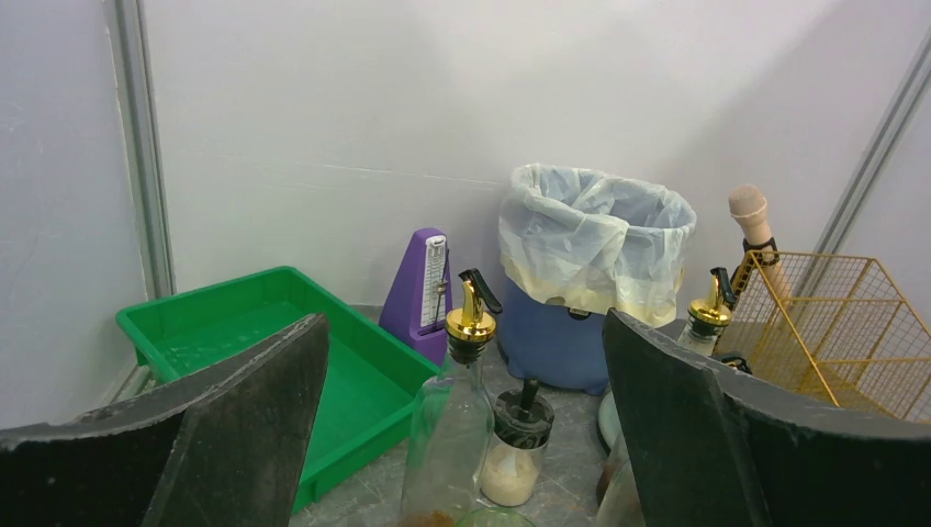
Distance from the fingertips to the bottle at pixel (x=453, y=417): 8.5 inches.
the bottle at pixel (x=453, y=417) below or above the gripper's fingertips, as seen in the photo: Below.
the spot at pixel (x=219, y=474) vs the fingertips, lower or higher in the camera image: Lower.
